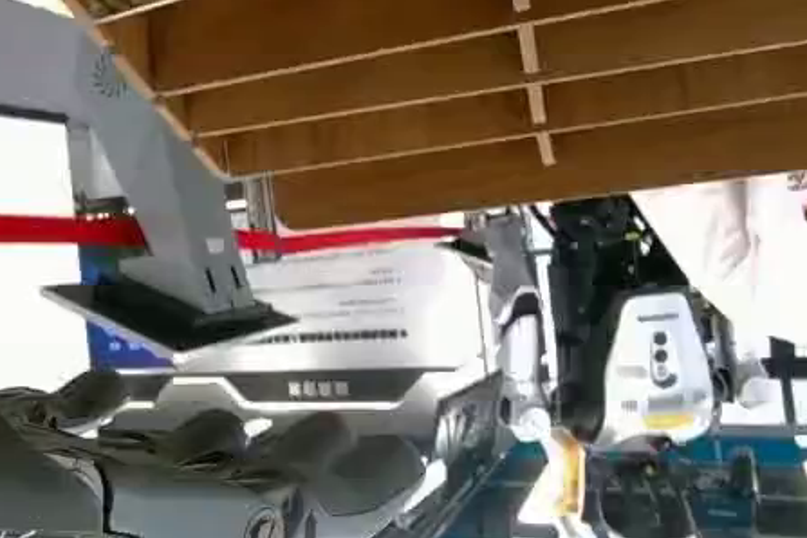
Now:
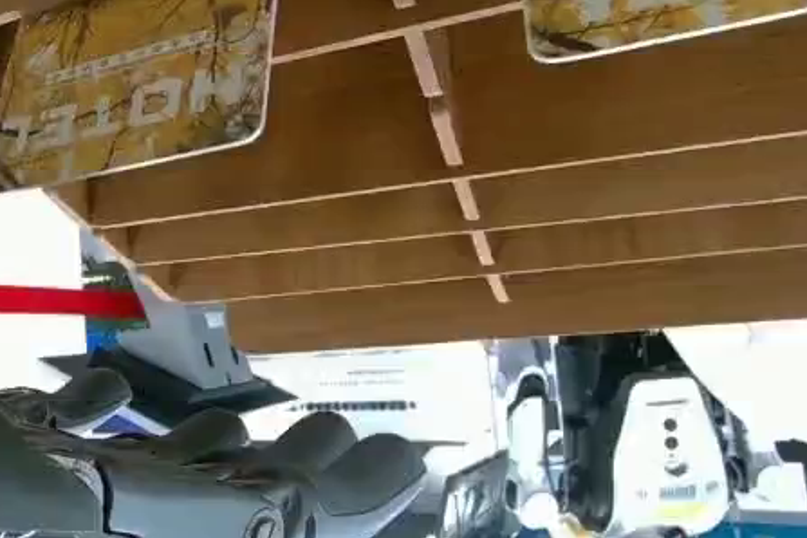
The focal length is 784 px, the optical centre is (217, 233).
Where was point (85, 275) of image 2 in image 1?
[78, 213]
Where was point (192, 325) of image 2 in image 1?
[192, 253]
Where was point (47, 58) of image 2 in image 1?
out of view
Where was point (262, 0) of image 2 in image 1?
out of view
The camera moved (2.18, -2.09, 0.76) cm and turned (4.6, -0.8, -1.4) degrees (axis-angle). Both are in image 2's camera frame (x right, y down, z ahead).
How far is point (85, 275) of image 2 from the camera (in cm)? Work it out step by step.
In image 1: (78, 213)
Lens distortion: small
Without the rotation = (78, 213) rotated by (-4.6, 0.8, 1.4) degrees = (89, 273)
Shift in x = 89 - 85 = 4 px, too small to triangulate
Depth ≈ 430.8 cm
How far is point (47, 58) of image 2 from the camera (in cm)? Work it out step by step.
In image 1: out of view, so can't triangulate
Depth ≈ 14.6 cm
